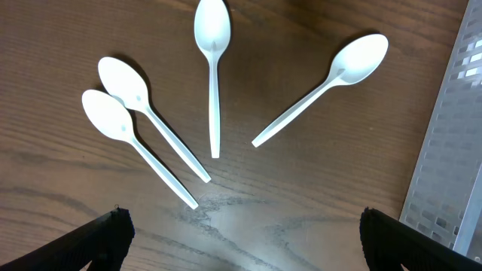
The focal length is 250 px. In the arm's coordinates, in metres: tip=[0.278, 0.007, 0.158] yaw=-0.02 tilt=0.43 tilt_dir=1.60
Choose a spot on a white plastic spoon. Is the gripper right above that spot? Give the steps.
White plastic spoon: pixel (212, 18)
Where the gripper would land: (245, 162)
Gap right in the image ≈ -0.036 m
Gap up in the image ≈ 0.149 m
Image right, in the arm's axes = (cos(yaw), sin(yaw)) = (cos(-0.02), sin(-0.02)) = (1.000, -0.020)
Image up, in the arm's axes = (-sin(yaw), cos(yaw)) = (0.020, 1.000)
Move = gap right × image right + gap up × image up = -0.036 × (1.000, -0.020) + 0.149 × (0.020, 1.000) = (-0.033, 0.150) m
Target = tip + move = (0.278, 0.007) + (-0.033, 0.150) = (0.245, 0.157) m
Distance to move = √((-0.033)² + 0.150²) = 0.154 m
Lined up (within 0.02 m)? 0.154 ≥ 0.02, so no
